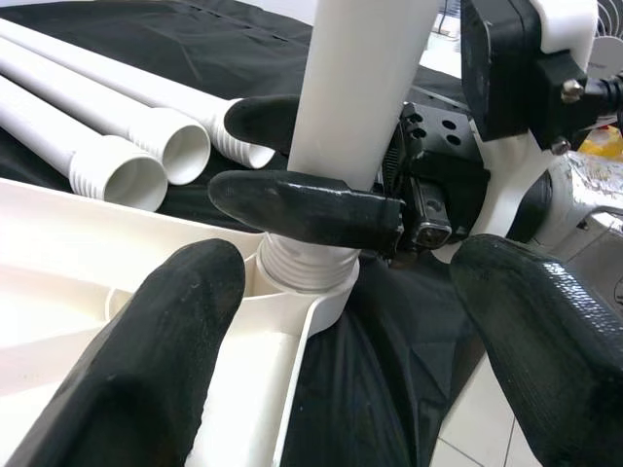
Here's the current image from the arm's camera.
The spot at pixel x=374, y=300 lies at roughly 21.0 cm from the camera.
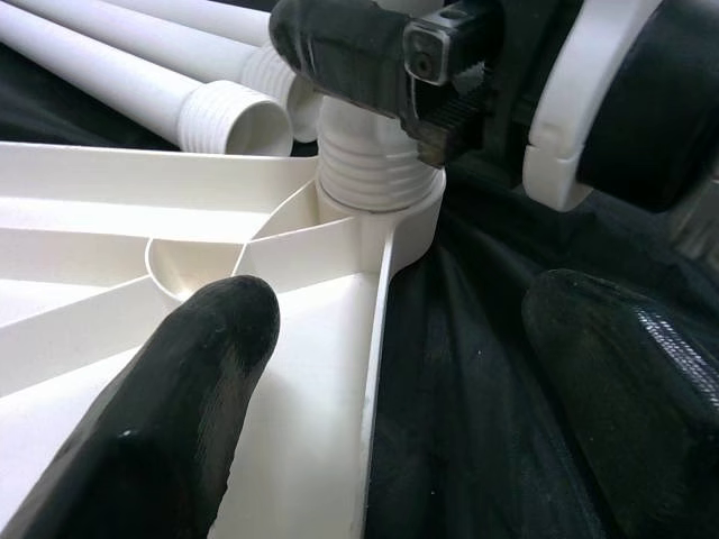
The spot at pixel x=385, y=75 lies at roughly 10.5 cm from the camera.
